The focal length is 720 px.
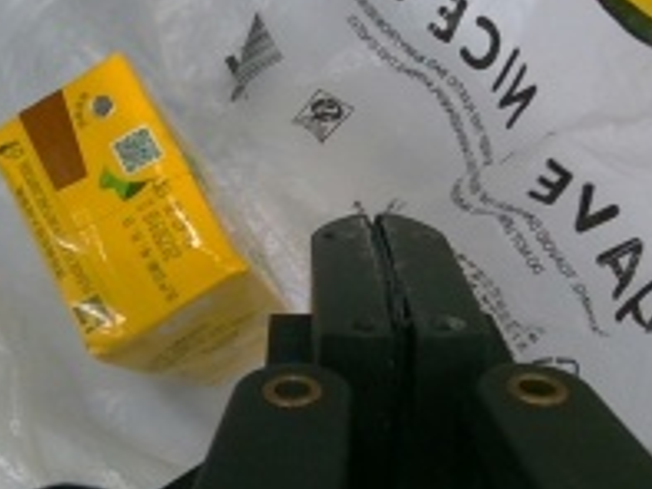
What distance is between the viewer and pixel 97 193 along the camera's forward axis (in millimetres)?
163

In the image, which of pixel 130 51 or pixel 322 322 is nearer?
pixel 322 322

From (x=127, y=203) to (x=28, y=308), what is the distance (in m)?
0.13

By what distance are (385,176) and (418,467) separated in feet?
0.60

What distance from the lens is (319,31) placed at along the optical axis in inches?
10.46

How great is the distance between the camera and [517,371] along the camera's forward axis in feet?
0.25

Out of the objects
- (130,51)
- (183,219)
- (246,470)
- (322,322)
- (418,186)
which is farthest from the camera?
(130,51)

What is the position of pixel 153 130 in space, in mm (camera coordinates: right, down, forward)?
(-40, -26, 167)

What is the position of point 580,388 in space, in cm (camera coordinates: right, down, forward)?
(2.6, 1.5, 7.4)

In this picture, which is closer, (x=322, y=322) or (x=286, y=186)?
(x=322, y=322)

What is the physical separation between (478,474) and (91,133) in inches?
4.98

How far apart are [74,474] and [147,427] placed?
0.03 meters

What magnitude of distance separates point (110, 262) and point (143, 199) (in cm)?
1.6

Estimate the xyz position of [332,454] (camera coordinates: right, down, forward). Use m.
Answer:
(0.001, 0.018, 0.063)

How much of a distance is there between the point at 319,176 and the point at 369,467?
192 mm

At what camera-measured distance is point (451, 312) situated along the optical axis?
0.08 meters

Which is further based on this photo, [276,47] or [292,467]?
[276,47]

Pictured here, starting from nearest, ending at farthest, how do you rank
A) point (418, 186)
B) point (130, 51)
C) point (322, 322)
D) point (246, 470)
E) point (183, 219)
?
1. point (246, 470)
2. point (322, 322)
3. point (183, 219)
4. point (418, 186)
5. point (130, 51)

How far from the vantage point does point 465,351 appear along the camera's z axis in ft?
0.26

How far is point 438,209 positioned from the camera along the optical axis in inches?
9.77

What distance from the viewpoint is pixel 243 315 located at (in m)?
0.19

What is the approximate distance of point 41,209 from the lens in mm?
163

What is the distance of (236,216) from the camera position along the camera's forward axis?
270mm
